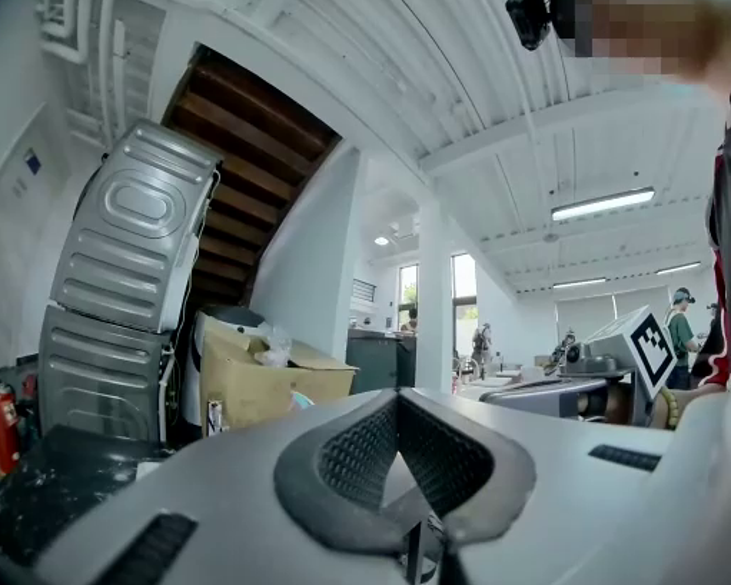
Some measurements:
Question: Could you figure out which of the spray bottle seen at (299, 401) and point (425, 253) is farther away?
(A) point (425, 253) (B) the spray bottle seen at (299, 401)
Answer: (A) point (425, 253)

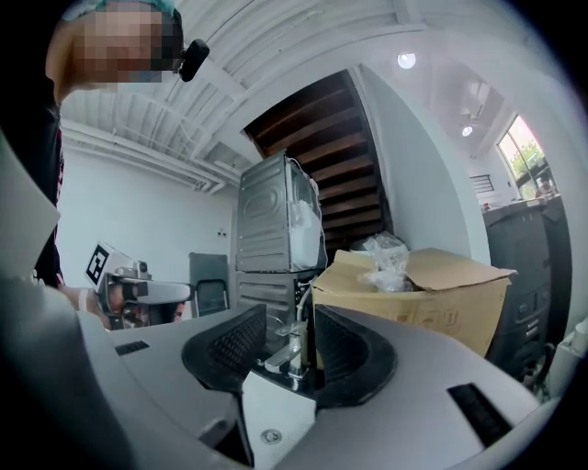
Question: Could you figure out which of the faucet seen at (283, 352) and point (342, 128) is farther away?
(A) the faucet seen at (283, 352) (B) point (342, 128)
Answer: (B) point (342, 128)

